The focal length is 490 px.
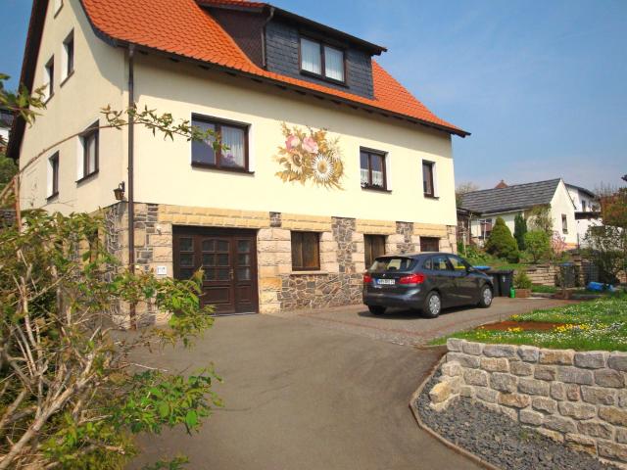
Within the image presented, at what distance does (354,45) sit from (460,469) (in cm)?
1444

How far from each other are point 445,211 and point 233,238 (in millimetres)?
9186

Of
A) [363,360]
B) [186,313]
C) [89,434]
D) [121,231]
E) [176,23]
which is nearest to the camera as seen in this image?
[89,434]

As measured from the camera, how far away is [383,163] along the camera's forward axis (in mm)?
16609

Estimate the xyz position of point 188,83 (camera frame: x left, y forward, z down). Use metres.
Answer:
(3.06, 11.99, -3.70)

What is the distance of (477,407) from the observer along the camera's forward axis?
6266 mm

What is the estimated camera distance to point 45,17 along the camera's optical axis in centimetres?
1636

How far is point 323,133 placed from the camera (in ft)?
48.0

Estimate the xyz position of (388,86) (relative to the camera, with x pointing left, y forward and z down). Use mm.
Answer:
(-2905, 19000, -5754)

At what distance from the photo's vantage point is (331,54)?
1577cm

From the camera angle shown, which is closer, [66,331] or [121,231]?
[66,331]

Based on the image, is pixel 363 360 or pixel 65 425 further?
pixel 363 360

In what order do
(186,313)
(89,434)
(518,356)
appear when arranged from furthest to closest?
(518,356), (186,313), (89,434)

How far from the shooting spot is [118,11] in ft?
41.7

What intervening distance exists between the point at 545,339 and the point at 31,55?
18.3 meters

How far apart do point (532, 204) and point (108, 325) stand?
3755cm

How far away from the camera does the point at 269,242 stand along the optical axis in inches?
514

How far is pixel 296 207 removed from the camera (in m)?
13.8

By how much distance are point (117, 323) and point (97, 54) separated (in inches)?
452

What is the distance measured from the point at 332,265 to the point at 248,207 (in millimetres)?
3306

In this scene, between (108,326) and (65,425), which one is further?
(108,326)

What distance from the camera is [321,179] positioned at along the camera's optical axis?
14.5 metres

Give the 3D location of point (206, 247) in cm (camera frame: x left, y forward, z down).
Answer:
(264, 1207, 30)
